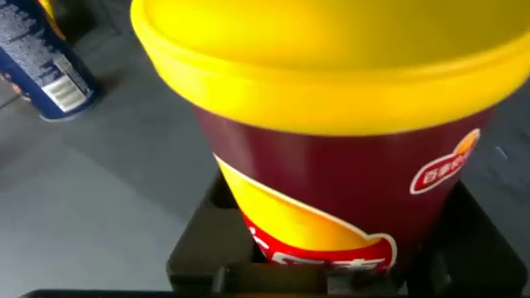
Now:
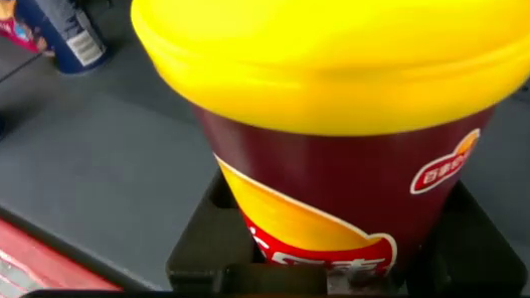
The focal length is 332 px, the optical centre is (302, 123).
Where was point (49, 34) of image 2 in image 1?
[21, 80]
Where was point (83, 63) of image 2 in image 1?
[64, 109]
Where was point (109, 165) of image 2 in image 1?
[57, 252]
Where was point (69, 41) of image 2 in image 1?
[46, 87]
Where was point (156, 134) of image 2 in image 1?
[120, 213]
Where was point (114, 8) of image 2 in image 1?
[118, 36]
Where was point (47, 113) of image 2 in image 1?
[14, 167]
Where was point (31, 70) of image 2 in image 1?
[15, 109]
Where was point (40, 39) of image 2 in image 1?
[13, 85]
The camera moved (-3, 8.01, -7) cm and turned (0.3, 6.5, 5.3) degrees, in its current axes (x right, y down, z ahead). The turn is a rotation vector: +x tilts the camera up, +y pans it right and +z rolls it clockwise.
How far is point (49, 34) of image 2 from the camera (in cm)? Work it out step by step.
Match in image 1: (21, 80)
Lens distortion: small
Corrected for the turn = (21, 80) rotated by (-0.3, -6.5, -5.3) degrees = (-54, 108)
Parallax in x = -54 - 49 = -103 px
Pixels from centre = -54 - 302 = -356 px
Depth = (focal length * move right - pixels from centre * move ahead) / parallax = (332 * (-3) - (-356) * (-7)) / (-103) = (-996 - 2492) / (-103) = -3488 / (-103) = 33.9 cm
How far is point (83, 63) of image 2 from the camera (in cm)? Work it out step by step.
Match in image 1: (64, 109)
Lens distortion: small
Corrected for the turn = (64, 109) rotated by (-0.3, -6.5, -5.3) degrees = (1, 135)
Parallax in x = 1 - 83 = -82 px
Pixels from centre = 1 - 302 = -301 px
Depth = (focal length * move right - pixels from centre * move ahead) / parallax = (332 * (-3) - (-301) * (-7)) / (-82) = (-996 - 2107) / (-82) = -3103 / (-82) = 37.8 cm
